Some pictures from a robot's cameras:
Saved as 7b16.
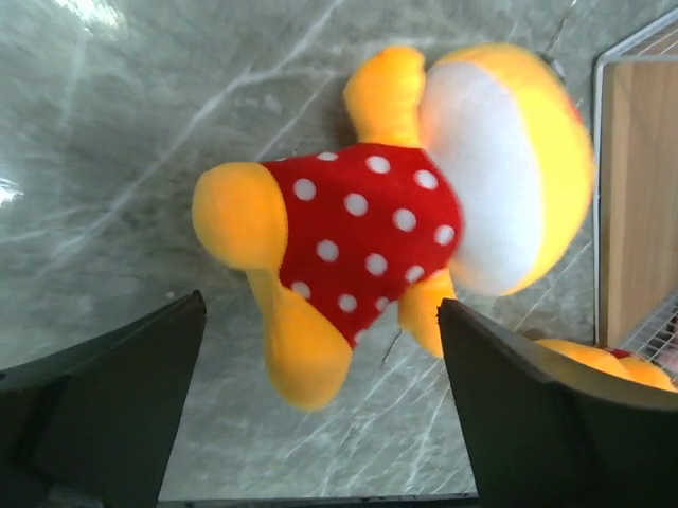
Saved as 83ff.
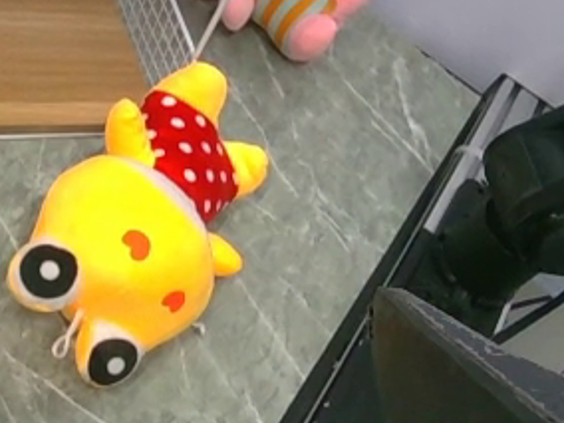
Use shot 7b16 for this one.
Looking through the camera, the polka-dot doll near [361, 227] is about 0.153 m away.
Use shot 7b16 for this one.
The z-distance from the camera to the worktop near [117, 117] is 0.157 m.
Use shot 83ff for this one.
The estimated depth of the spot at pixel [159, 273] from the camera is 0.401 m.
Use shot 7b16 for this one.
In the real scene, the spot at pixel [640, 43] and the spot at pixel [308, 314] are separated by 0.308 m, point to point.
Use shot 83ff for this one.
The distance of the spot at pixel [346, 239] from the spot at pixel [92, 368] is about 0.244 m.
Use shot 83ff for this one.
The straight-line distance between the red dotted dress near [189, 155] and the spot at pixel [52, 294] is 0.133 m.
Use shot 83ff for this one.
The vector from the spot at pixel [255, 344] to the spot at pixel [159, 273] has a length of 0.116 m.
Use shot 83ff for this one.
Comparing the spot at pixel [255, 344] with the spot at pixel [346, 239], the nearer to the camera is the spot at pixel [255, 344].
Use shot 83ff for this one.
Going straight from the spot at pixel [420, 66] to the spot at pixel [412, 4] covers 0.087 m.
